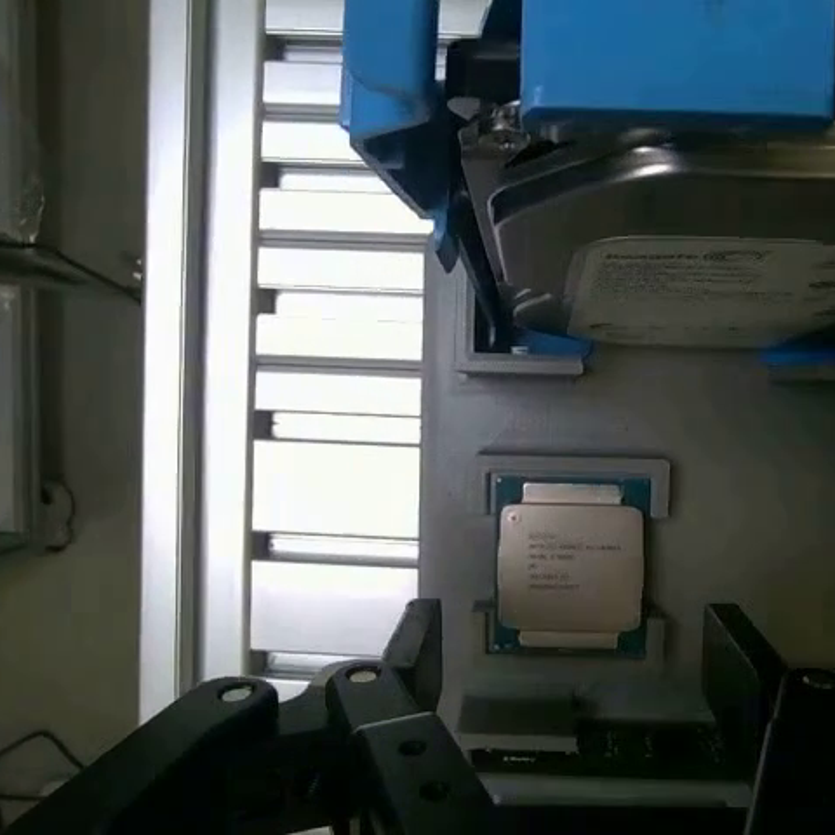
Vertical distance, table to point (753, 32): 0.16 m
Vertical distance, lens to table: 0.22 m
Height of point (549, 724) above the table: 0.02 m
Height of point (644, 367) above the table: 0.00 m
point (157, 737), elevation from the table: 0.14 m
